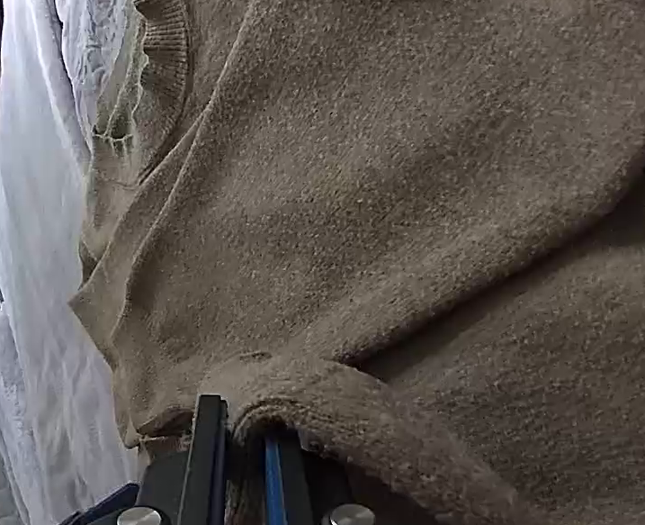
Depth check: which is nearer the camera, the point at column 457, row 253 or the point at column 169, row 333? the point at column 457, row 253
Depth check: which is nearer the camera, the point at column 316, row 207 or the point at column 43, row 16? the point at column 316, row 207
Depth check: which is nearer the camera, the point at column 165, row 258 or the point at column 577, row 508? the point at column 577, row 508
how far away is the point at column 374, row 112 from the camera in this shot 0.164 meters
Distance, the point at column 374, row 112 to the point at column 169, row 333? 0.179 meters
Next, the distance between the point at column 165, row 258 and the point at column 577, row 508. 0.220 meters
